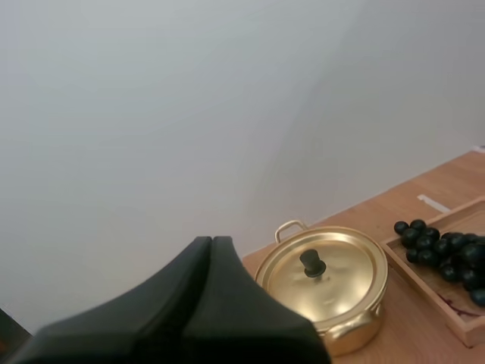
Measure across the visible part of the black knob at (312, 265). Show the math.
Actual span ≈ 3.3 cm
Edges: (303, 252), (319, 275)
Apparent span = √((319 − 303)² + (275 − 252)²) = 28 px
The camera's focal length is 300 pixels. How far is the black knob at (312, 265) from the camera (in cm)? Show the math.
Distance = focal length × actual span ÷ apparent span = 300 × 3.3 ÷ 28 = 35.4 cm
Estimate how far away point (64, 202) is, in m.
0.501
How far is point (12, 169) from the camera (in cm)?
46.9
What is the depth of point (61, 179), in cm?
48.6
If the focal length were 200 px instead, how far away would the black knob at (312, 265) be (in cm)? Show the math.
Distance = focal length × actual span ÷ apparent span = 200 × 3.3 ÷ 28 = 23.6 cm
